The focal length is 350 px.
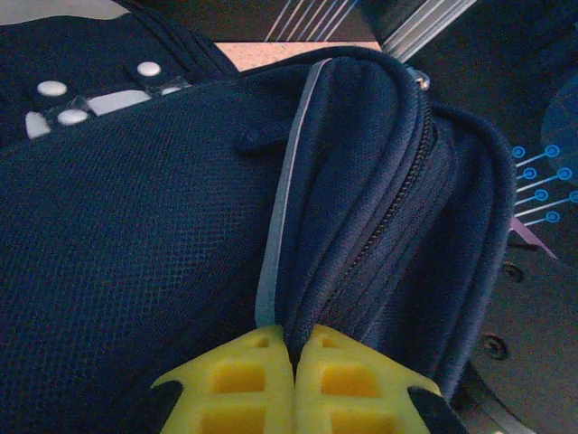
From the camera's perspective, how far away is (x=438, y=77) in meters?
0.60

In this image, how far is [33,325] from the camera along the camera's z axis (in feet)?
0.30

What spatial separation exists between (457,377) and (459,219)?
0.147 feet

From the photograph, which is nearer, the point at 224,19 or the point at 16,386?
the point at 16,386

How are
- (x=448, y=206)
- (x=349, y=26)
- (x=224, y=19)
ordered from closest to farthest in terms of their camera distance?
(x=448, y=206), (x=224, y=19), (x=349, y=26)

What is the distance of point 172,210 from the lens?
11.2 centimetres

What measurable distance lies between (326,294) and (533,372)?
0.192 feet

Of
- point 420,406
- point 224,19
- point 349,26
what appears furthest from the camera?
point 349,26

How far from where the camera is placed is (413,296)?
0.356ft

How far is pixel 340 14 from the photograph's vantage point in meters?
0.48

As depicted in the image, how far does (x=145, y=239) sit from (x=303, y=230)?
0.05 m

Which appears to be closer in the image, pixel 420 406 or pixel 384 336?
pixel 420 406

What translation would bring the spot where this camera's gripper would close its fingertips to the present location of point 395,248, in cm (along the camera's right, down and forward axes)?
(2.9, -2.5, 0.6)

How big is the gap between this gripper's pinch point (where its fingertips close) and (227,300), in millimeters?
24

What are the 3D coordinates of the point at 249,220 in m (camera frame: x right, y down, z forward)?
(-0.013, 0.001, 0.114)

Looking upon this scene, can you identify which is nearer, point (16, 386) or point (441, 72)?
point (16, 386)

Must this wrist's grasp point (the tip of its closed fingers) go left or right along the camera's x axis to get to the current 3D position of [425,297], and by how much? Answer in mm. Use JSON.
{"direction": "right", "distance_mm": 40}

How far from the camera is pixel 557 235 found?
528 millimetres

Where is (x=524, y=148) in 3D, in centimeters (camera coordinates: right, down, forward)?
(35.8, -10.3, 53.0)

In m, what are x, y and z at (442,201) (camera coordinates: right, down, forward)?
(0.048, -0.005, 0.108)

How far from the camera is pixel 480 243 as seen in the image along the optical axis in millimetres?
100

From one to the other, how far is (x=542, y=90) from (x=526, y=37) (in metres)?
0.08

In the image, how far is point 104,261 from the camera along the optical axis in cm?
10.1

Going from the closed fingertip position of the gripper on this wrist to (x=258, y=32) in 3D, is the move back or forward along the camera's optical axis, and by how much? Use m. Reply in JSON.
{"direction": "forward", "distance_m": 0.341}

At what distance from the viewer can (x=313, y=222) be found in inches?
3.61
